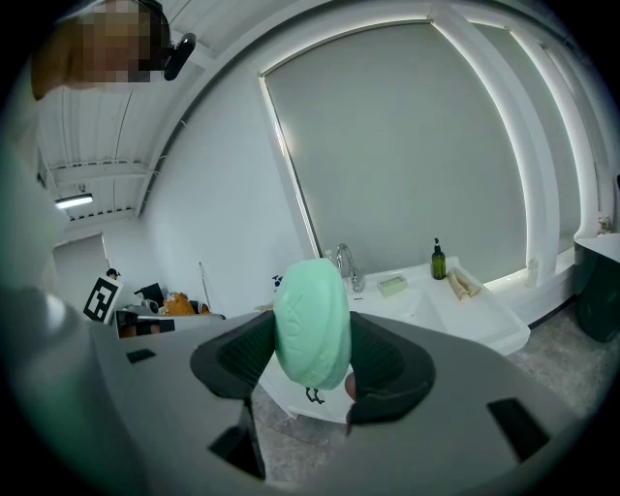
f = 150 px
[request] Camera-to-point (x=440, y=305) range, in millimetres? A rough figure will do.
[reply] Around 404 millimetres.
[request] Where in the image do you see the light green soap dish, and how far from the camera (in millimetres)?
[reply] (x=393, y=284), 586 millimetres
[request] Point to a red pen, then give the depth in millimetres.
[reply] Red pen not found.
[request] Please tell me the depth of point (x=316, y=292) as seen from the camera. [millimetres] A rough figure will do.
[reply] Around 84 millimetres.
